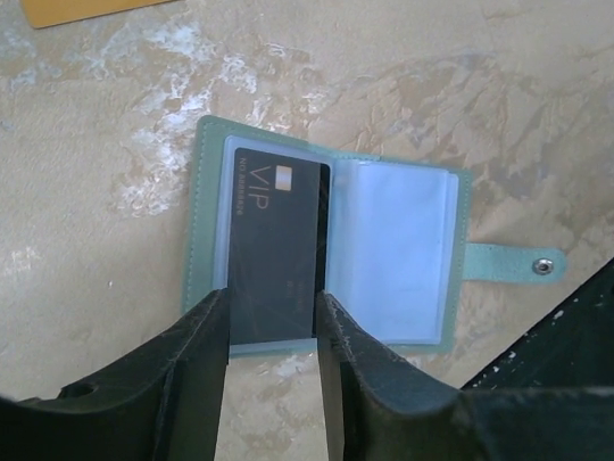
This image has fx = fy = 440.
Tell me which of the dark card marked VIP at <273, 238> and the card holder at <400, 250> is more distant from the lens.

the card holder

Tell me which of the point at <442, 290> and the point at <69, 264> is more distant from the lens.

the point at <442, 290>

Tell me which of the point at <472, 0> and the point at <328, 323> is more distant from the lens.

the point at <472, 0>

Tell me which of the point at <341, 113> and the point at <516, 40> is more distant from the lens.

the point at <516, 40>

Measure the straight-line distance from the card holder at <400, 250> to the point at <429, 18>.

0.135 meters

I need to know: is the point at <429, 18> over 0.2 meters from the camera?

yes

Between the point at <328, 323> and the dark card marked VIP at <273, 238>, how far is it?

0.092 meters

